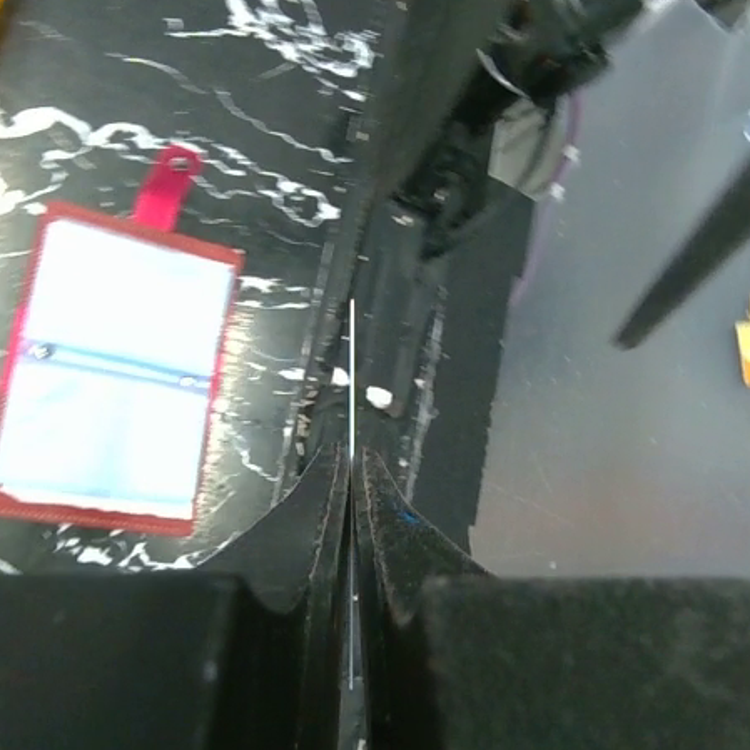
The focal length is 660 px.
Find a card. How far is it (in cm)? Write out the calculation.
Pixel: (97, 435)
Endpoints: (82, 523), (137, 224)
Apparent span = √((137 − 82)² + (523 − 224)²) = 304 px
Physical span ≈ 15.7 cm
Distance from the camera = focal length × physical span ÷ apparent span = 660 × 15.7 ÷ 304 = 34.1 cm
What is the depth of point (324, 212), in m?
0.41
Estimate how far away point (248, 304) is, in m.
0.38
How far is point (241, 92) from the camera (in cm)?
38.9
